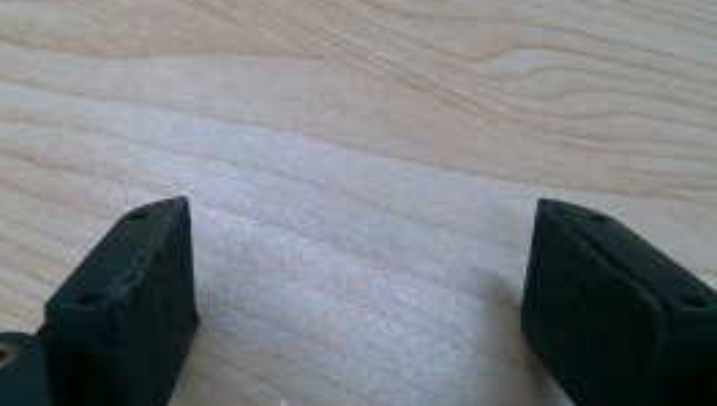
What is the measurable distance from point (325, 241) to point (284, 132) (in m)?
0.03

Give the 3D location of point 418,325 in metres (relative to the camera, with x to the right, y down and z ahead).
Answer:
(0.011, 0.022, 0.108)

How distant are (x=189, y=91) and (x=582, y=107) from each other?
3.45 inches

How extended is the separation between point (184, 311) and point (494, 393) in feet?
0.18

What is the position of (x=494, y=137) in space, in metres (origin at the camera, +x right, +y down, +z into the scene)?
(0.029, -0.014, 0.131)

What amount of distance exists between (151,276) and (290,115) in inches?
2.59

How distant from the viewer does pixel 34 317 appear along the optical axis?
10.2cm

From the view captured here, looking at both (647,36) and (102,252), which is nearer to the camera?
(102,252)

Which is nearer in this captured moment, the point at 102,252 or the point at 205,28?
the point at 102,252

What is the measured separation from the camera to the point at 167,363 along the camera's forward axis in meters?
0.08

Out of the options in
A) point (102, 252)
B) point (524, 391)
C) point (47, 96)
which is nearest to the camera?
point (102, 252)

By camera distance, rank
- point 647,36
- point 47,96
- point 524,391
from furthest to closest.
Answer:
1. point 647,36
2. point 47,96
3. point 524,391

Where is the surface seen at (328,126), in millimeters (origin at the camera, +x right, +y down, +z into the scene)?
(-7, -16, 129)

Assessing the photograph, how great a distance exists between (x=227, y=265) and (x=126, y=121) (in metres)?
0.04

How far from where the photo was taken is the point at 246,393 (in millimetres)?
99

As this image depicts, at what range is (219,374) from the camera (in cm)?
10.0

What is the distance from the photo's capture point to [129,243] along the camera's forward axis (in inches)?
2.90

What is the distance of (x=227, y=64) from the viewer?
0.14 m

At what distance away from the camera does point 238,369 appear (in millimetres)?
101

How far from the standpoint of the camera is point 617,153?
0.13 metres

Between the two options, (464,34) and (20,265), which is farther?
(464,34)

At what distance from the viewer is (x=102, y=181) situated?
11.8cm
